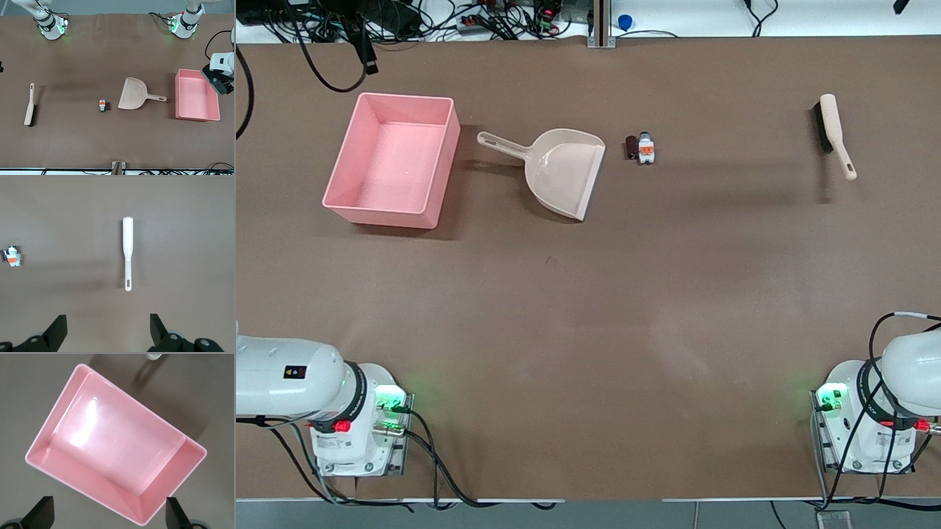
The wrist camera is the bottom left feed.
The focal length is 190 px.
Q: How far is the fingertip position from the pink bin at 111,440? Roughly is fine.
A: 34 cm
